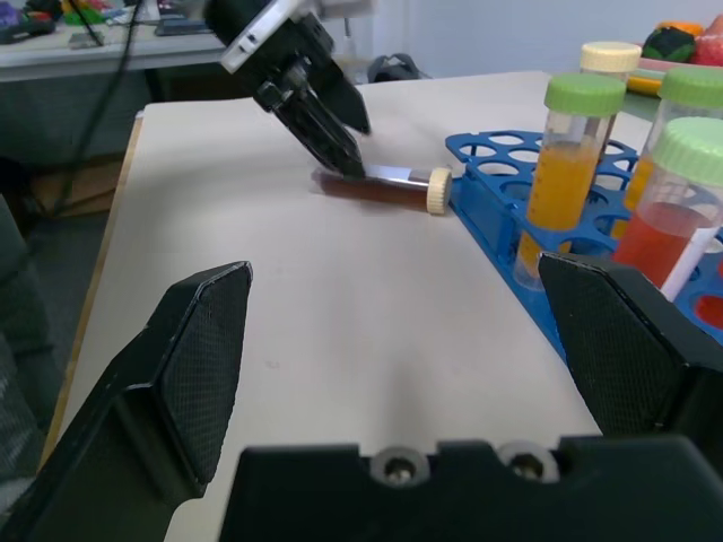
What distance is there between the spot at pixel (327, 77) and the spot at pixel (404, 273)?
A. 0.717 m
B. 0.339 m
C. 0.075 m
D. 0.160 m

D

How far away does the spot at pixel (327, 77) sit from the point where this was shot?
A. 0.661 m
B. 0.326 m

B

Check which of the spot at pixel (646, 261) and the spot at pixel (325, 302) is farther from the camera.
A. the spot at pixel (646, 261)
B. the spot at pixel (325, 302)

B

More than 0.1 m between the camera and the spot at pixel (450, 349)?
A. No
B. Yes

B

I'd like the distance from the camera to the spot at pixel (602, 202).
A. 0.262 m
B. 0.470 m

A

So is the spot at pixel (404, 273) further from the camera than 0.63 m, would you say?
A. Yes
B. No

B

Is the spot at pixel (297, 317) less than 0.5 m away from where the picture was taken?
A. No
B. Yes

B

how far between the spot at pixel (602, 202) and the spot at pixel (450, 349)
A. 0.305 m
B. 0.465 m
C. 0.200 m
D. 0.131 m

D

